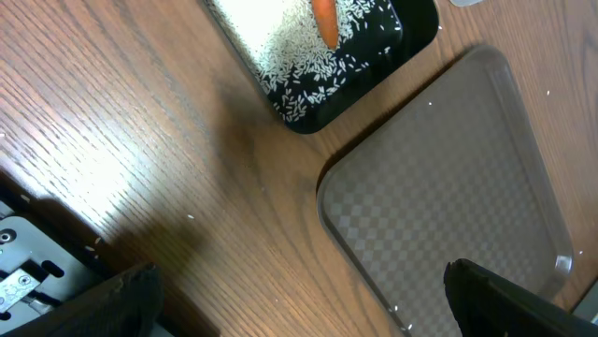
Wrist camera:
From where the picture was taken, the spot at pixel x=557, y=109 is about 0.43 meters away.
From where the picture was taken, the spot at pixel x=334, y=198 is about 0.32 meters away.
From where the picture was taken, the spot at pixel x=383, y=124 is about 0.32 meters away.
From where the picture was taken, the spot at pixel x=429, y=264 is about 0.38 meters away.
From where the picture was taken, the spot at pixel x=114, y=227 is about 0.24 meters away.
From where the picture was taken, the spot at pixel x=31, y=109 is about 0.21 meters away.
